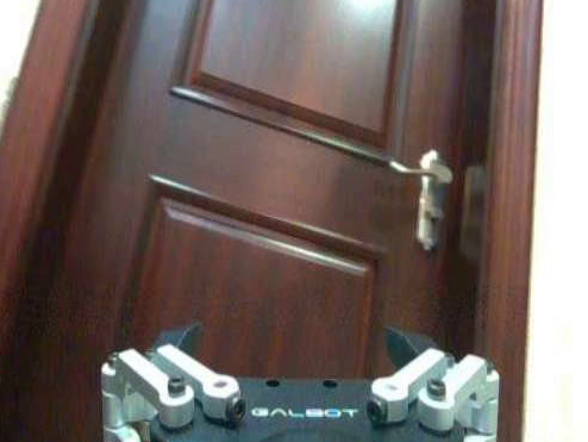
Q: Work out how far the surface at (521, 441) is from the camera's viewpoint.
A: Approx. 604 mm.
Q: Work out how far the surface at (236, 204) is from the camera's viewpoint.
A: Approx. 698 mm.
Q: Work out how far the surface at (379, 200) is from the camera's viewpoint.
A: Approx. 752 mm.
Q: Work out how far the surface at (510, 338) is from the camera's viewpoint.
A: Approx. 629 mm.
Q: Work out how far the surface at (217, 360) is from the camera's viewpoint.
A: Approx. 658 mm.
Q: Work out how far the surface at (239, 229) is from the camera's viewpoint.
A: Approx. 695 mm.
